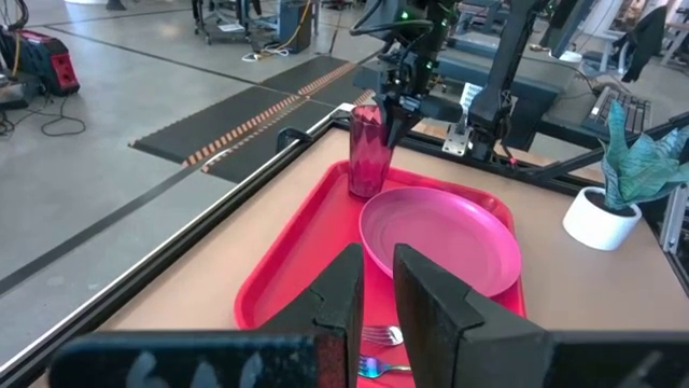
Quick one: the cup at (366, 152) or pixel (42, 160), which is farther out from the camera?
pixel (42, 160)
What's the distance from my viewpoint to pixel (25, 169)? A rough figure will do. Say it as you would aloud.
two hundred eight centimetres
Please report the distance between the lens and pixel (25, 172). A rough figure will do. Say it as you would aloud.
two hundred five centimetres
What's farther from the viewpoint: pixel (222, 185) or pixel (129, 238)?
pixel (222, 185)
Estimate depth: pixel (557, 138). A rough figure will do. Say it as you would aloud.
ninety-nine centimetres
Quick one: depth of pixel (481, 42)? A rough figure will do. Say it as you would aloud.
one hundred fourteen centimetres
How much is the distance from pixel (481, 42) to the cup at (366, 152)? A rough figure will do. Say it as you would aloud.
eighty-one centimetres
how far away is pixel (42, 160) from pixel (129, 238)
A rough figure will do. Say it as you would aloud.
one hundred five centimetres
